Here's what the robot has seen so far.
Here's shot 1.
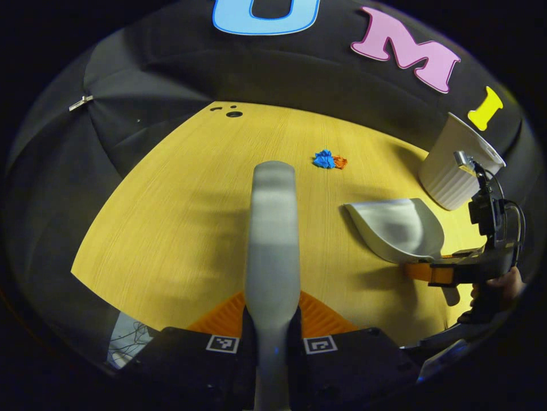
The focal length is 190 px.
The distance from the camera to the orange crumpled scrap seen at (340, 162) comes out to 15.1 in.
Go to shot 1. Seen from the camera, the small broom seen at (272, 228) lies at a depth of 4.8 in.
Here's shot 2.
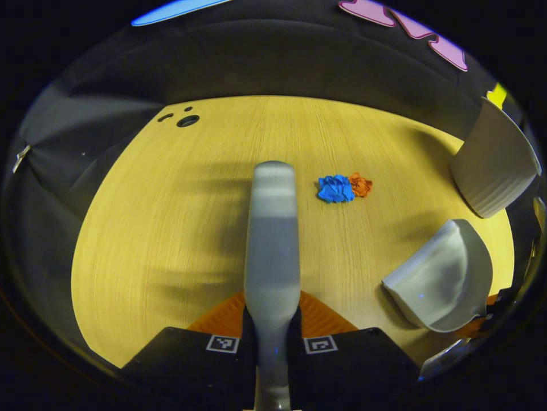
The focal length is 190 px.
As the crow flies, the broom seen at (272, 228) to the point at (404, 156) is 12.9 in.
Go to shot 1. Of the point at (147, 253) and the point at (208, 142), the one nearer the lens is the point at (147, 253).
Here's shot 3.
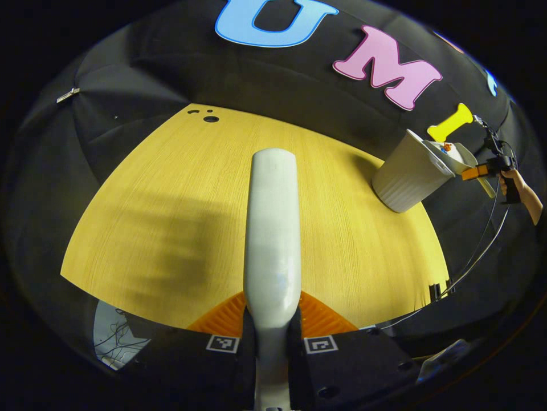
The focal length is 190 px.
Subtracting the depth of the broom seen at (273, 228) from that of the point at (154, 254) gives 4.8 in.
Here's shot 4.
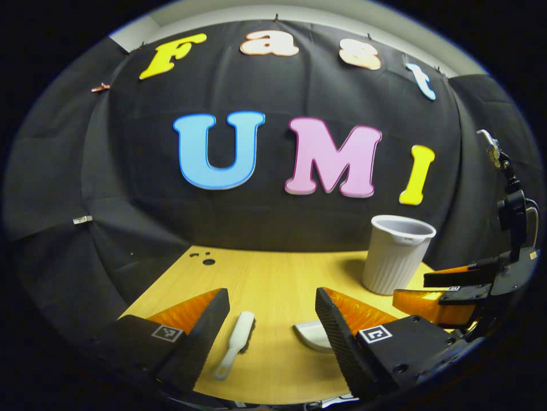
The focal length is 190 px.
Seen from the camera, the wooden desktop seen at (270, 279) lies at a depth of 23.9 in.
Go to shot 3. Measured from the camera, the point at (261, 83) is 18.8 in away.
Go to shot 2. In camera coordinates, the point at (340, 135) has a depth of 11.8 in.
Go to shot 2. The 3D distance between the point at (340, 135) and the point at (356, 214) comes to 7.3 in.
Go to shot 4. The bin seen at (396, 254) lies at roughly 16.5 in from the camera.
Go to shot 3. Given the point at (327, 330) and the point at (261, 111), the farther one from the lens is the point at (261, 111).
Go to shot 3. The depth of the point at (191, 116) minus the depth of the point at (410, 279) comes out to 6.4 in.
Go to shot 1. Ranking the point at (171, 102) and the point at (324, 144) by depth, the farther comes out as the point at (171, 102).
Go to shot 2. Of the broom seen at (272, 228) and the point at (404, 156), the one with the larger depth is the point at (404, 156).
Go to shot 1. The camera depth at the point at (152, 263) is 8.6 in.
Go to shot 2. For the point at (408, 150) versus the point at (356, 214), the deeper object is the point at (408, 150).
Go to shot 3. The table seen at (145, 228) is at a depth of 10.1 in.
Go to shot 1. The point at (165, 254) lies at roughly 9.1 in from the camera.
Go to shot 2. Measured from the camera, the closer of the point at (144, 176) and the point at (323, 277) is the point at (323, 277).
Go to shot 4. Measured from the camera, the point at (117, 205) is 23.0 in away.
